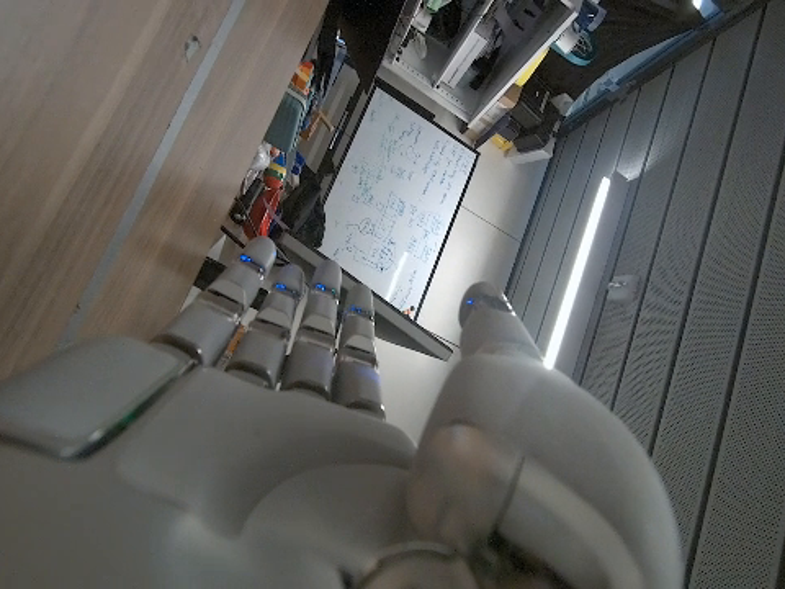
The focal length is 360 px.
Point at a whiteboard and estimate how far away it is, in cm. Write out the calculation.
Pixel: (404, 174)
Endpoints: (336, 178), (451, 222)
Size in pixels = √((451 − 336)² + (222 − 178)²) = 123 px
Physical size ≈ 67.3 cm
Depth = focal length × physical size / size in pixels = 360 × 67.3 / 123 = 197.0 cm
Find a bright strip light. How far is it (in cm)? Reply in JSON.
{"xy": [604, 185], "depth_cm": 185.2}
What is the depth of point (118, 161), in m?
0.231
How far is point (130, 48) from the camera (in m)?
0.198
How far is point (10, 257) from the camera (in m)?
0.180
